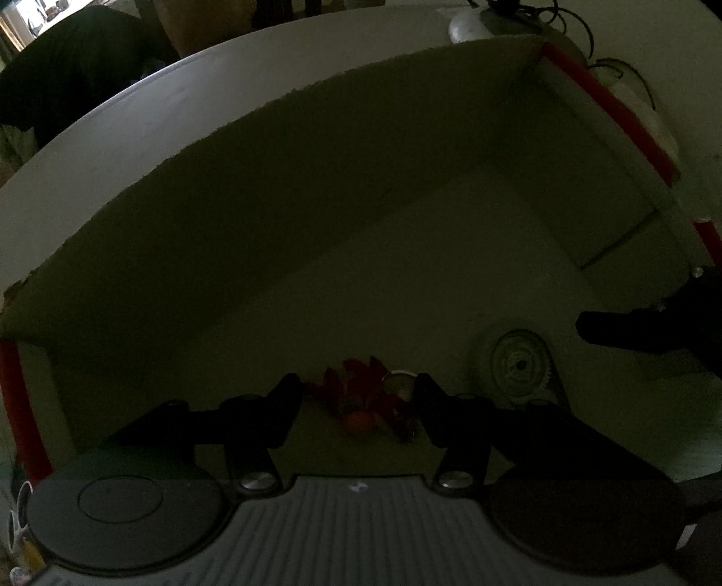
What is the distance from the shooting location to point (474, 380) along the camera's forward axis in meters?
0.161

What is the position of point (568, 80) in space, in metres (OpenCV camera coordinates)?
(0.101, -0.105, 0.112)

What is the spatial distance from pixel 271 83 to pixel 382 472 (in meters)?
0.292

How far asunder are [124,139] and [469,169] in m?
0.282

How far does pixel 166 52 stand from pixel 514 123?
33.99 inches

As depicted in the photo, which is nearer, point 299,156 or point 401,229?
point 299,156

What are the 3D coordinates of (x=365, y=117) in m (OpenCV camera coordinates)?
(0.002, -0.067, 0.111)

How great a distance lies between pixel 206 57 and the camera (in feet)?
0.817

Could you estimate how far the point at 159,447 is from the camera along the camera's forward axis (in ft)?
0.221

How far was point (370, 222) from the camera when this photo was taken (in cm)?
17.9

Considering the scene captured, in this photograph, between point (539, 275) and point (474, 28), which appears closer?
point (539, 275)

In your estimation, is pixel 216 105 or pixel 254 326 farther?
pixel 216 105

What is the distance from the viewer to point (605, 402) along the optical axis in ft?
0.525

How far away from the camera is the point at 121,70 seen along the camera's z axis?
0.541m

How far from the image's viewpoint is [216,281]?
13.8 centimetres

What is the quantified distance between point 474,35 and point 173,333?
1.127 feet

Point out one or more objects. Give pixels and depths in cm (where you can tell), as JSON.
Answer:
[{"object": "small red keyring toy", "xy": [357, 397]}, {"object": "round white table", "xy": [136, 113], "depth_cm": 22.7}, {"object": "gear housing", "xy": [519, 365], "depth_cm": 15.3}, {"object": "white cardboard box", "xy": [271, 203], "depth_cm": 12.1}]

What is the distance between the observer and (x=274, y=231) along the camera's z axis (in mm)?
136
